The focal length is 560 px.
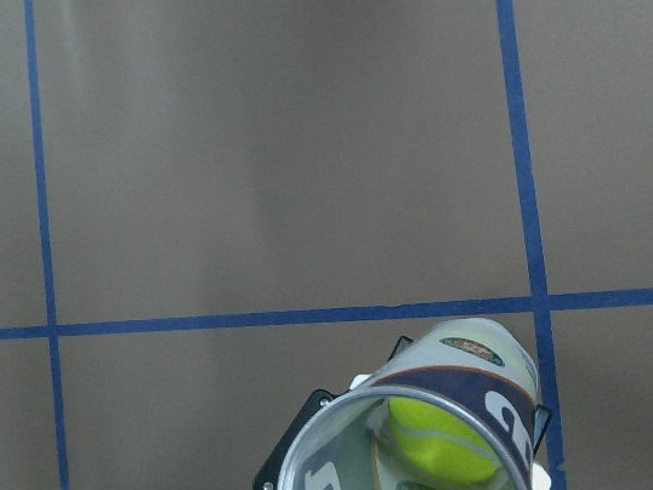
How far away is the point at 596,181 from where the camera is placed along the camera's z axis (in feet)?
1.13

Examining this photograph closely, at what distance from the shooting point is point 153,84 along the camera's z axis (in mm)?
456

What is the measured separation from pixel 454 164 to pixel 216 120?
0.19 m

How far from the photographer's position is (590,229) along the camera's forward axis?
0.35 m

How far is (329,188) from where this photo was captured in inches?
15.95

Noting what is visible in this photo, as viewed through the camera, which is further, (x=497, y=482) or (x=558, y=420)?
(x=558, y=420)

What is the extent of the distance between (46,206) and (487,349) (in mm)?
416

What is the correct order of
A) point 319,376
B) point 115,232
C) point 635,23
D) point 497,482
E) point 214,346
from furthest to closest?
point 115,232 → point 214,346 → point 319,376 → point 635,23 → point 497,482

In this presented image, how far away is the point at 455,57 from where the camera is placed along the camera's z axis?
37.5cm

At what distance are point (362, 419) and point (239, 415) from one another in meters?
0.22

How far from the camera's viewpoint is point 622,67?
341 millimetres

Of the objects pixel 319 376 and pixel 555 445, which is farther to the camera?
pixel 319 376

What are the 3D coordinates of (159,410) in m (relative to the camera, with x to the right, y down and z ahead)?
(-0.136, 0.135, 0.455)

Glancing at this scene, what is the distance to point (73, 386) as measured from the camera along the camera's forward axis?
485mm

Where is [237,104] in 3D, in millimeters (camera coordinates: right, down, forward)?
(-68, -108, 430)

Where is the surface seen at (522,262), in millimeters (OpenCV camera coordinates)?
(126, 11, 361)

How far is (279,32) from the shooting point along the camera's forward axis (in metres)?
0.42

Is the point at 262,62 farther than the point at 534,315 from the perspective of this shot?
Yes

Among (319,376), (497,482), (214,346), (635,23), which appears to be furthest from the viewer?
(214,346)

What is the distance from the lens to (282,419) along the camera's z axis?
1.372ft

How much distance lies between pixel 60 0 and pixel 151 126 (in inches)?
5.94

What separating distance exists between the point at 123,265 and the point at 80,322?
67mm
